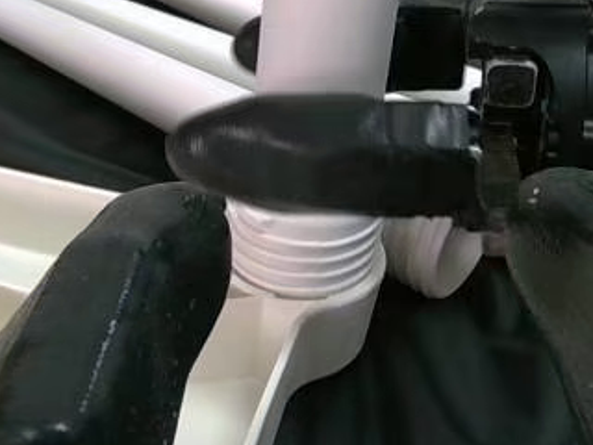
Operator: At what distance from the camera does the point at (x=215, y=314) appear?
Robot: Roughly 3.9in from the viewpoint.
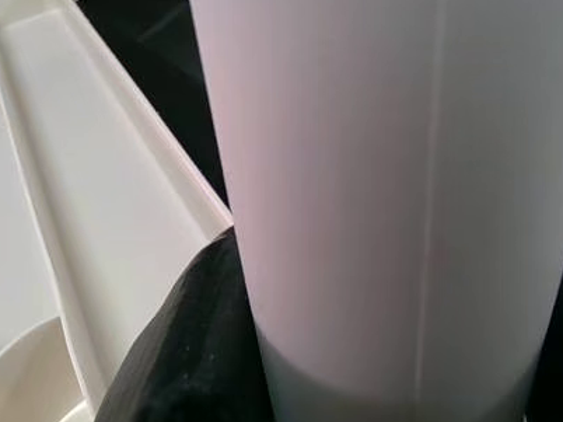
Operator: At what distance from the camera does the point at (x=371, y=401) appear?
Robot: Roughly 2.4in from the viewpoint.
